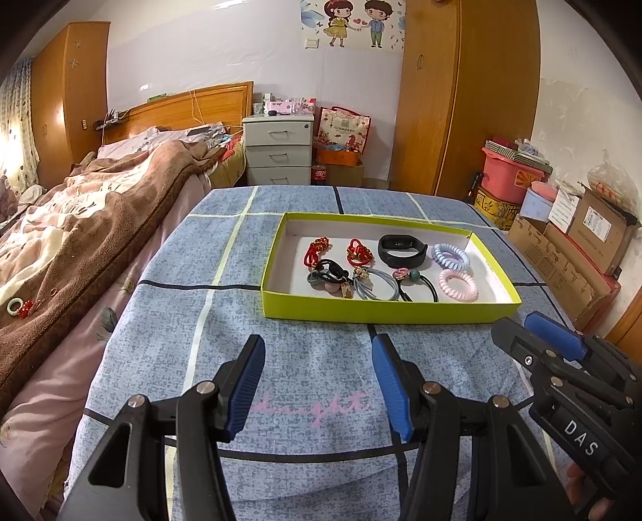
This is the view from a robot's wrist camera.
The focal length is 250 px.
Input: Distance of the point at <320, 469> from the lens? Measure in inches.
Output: About 4.8 in.
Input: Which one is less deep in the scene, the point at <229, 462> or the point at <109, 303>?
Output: The point at <229, 462>.
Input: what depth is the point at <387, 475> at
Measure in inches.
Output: About 4.6 in.
